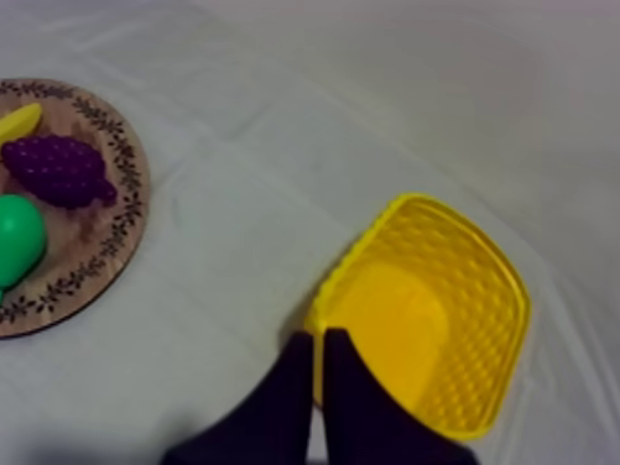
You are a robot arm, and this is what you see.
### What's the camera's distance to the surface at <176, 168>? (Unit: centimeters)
That's 48.4 centimeters.

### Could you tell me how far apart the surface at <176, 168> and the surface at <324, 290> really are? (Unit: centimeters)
Close to 22.9 centimeters.

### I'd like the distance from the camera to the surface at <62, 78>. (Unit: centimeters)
I'd estimate 48.9 centimeters.

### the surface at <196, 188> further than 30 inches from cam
nope

